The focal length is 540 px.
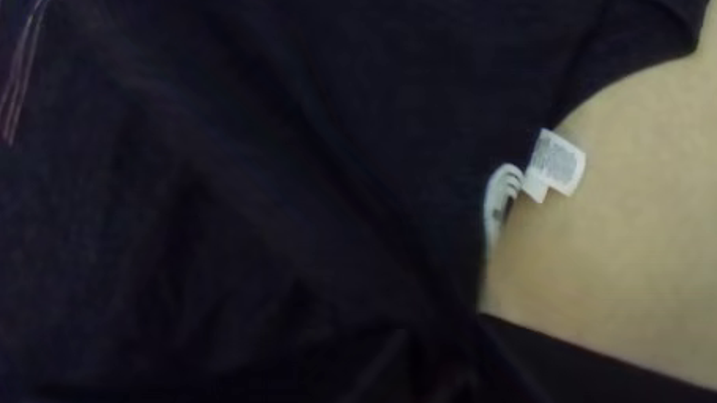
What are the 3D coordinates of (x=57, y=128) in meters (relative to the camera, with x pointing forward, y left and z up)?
(0.165, 0.105, 0.024)

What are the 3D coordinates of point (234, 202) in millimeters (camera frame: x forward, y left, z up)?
(154, 36, 0)

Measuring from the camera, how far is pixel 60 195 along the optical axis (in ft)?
0.541

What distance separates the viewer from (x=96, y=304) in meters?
0.163

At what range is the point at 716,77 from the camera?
6.36 inches

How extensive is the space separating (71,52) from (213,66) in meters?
0.061

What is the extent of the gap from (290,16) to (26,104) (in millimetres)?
102

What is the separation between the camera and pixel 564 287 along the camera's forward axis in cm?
16.3

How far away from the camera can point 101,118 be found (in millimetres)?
164

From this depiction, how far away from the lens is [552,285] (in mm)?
163

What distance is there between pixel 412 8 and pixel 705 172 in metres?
0.116

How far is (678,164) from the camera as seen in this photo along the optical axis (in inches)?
6.38

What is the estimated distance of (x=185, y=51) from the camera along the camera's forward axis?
15.0 centimetres

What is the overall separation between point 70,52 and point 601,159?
0.184 m

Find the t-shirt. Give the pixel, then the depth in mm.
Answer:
[216, 139], 148 mm
